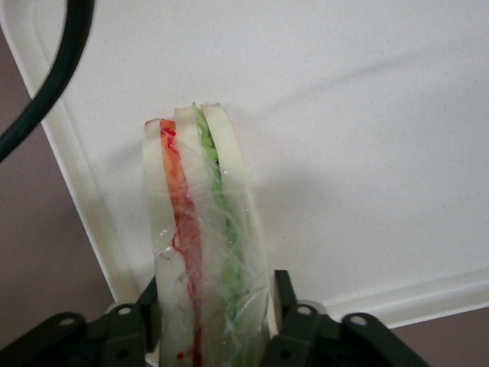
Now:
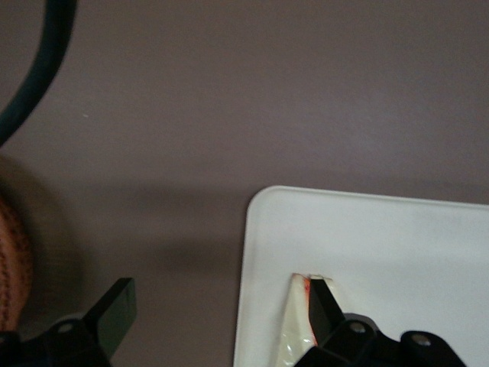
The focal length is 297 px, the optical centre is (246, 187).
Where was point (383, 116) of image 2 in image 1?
out of view
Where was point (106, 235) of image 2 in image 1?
out of view
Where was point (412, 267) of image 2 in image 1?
[357, 23]
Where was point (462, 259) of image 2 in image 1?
out of view
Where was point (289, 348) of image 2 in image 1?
hidden
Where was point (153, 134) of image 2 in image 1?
out of view
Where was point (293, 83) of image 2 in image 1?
out of view
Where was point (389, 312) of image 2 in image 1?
[346, 127]
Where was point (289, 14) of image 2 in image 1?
out of view
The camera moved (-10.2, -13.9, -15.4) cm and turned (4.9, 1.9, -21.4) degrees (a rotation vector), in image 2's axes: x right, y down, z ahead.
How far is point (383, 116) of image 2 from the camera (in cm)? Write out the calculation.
Same point in image 1: out of view, so can't triangulate
Estimated depth ≈ 31.6 cm
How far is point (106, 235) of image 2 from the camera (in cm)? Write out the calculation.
Same point in image 1: out of view, so can't triangulate
Estimated depth ≈ 34.5 cm
